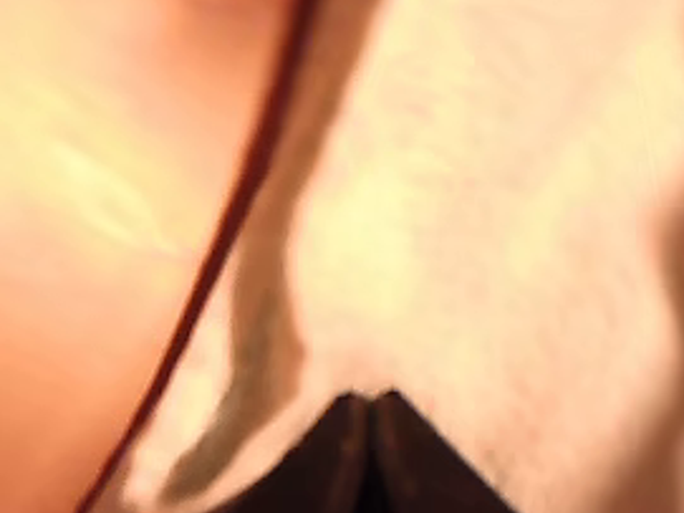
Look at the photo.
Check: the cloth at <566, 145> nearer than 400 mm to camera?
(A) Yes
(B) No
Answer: (A)
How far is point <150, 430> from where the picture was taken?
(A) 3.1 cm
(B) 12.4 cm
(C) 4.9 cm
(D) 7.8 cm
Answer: (B)
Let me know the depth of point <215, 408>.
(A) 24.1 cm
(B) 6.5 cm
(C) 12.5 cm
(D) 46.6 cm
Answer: (C)
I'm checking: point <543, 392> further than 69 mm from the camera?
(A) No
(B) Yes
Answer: (B)
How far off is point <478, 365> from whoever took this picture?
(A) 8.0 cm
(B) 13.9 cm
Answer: (B)
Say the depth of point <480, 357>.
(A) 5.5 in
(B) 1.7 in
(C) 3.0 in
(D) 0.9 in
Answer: (A)
